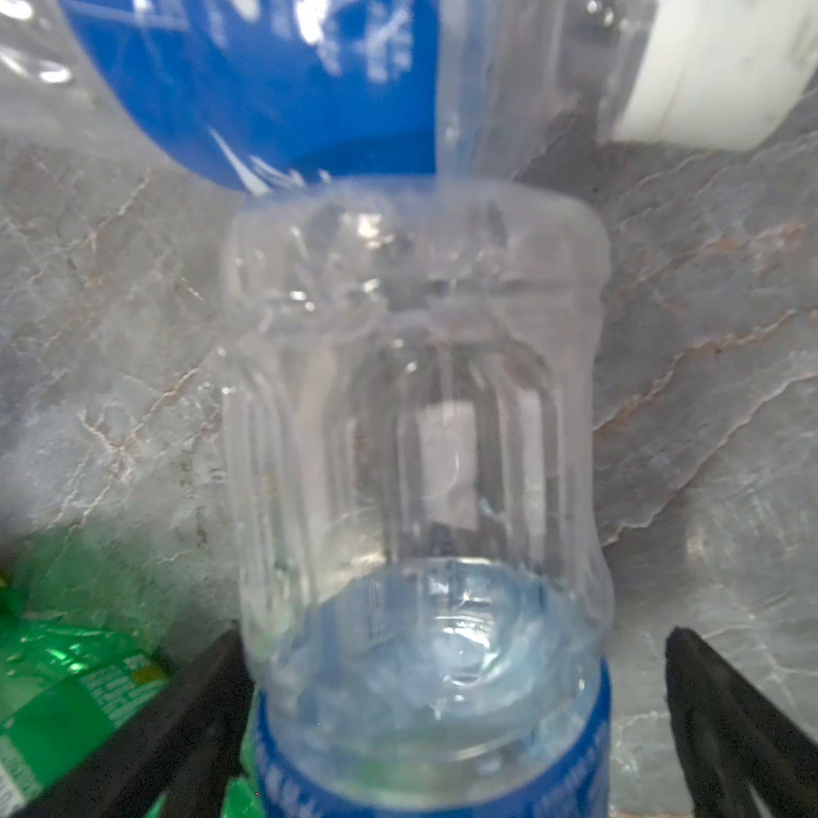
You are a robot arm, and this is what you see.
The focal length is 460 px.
> Benchmarked against the white cap located at x=733, y=55, is the green bottle farther or closer from the viewer's standpoint?
Farther
> Answer left or right: which side of the green bottle is the hand on in the photo?
Right
> Quick one: is the green bottle closer to the lens than the blue label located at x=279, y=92, or farther?
Farther
> Relative to the photo, should the white cap located at x=733, y=55 be pushed down or up so it arrives at the green bottle?
Down
> The white cap located at x=733, y=55 is the target. Which way does the green bottle have to move in the image to reach it, right or left?
Right
